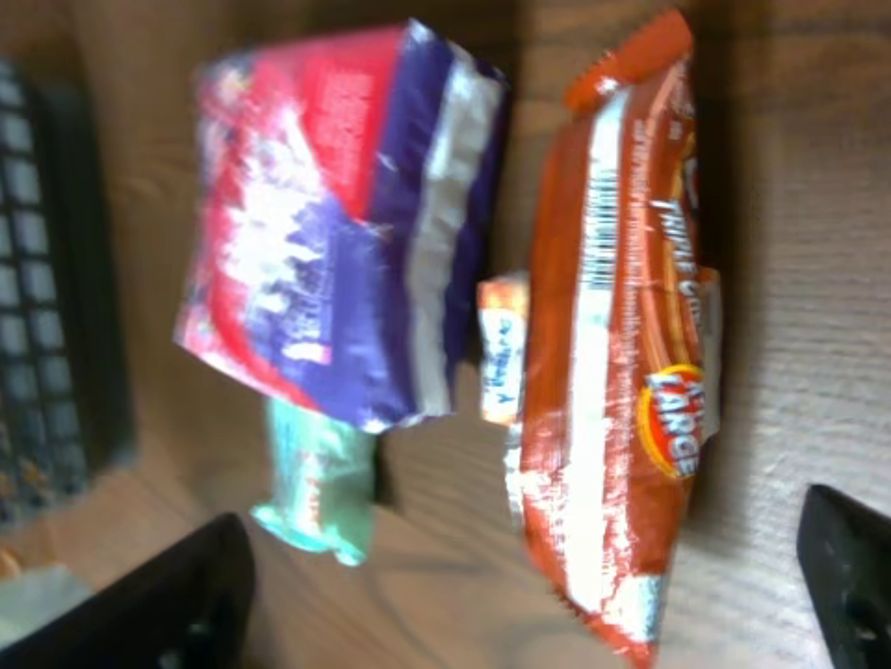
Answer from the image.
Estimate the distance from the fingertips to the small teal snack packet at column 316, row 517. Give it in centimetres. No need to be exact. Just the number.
20
